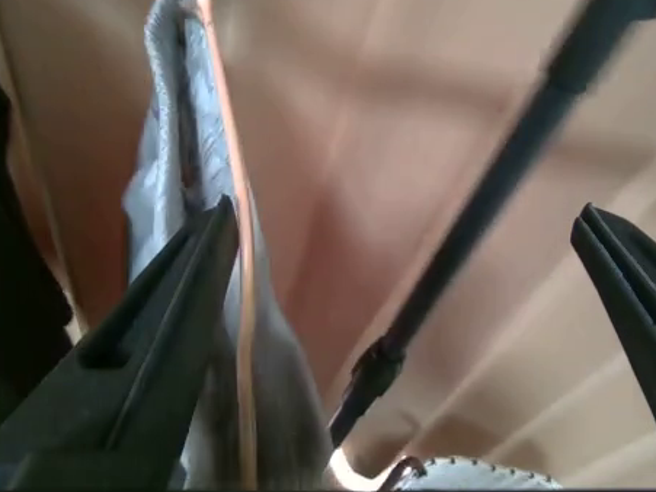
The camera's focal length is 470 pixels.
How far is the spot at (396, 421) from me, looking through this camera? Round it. 29 in
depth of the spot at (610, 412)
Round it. 25 in
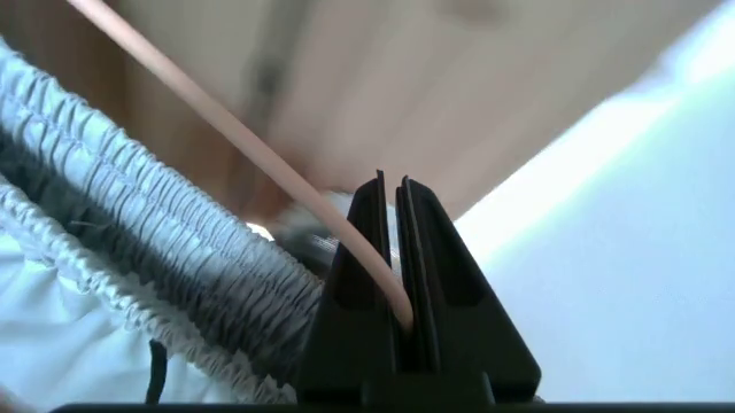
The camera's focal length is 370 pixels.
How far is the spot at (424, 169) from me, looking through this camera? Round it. 38 in
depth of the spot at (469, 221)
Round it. 44 in
